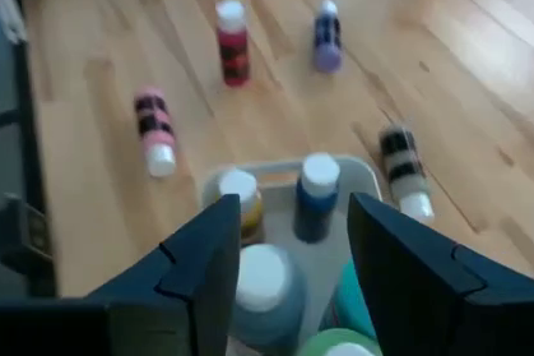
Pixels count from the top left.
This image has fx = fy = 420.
Input: If they were matching objects, which would take up fewer pixels in this wrist-camera shot, the white cap at (264, 269) or the red bottle at (228, 8)?
Output: The red bottle.
Input: From the camera's view, to which side is the red bottle at (228, 8) displaced from the gripper, right or left?
Output: Left.
